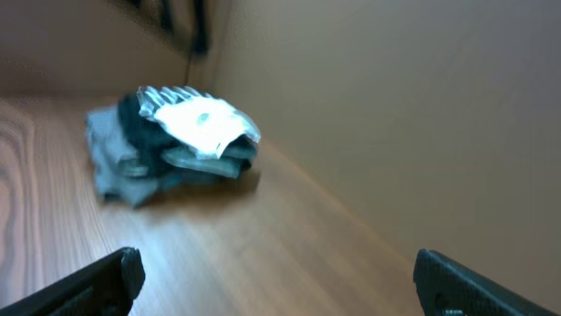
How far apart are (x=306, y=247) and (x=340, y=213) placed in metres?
0.164

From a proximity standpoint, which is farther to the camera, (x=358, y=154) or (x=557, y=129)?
(x=358, y=154)

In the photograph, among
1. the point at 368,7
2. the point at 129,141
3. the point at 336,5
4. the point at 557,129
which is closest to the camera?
the point at 557,129

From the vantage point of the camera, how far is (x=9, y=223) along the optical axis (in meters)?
0.447

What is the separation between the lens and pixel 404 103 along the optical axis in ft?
1.958

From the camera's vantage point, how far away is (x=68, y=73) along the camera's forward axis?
77.0cm

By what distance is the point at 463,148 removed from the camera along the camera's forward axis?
0.532 m

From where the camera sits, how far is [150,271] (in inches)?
17.68

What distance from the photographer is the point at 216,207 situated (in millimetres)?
607

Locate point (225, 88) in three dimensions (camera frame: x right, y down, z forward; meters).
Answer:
(-0.193, -0.247, 1.045)

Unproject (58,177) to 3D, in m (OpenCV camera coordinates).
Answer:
(-0.416, 0.037, 0.549)

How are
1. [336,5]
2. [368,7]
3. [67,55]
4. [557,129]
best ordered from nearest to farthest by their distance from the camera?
[557,129], [368,7], [336,5], [67,55]

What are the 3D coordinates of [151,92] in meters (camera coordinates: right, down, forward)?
(-0.274, -0.139, 0.627)

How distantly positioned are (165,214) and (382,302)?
1.399ft

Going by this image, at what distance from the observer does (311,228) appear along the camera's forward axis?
63.7 cm

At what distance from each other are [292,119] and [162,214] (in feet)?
1.423

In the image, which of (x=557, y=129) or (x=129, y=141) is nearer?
(x=557, y=129)

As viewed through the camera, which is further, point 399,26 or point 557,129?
point 399,26

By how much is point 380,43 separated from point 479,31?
0.177 meters

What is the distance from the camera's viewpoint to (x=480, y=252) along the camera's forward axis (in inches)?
21.20

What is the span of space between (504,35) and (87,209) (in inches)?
29.60

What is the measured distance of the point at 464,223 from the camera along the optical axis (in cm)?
55.0

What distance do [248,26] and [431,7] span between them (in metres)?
0.543
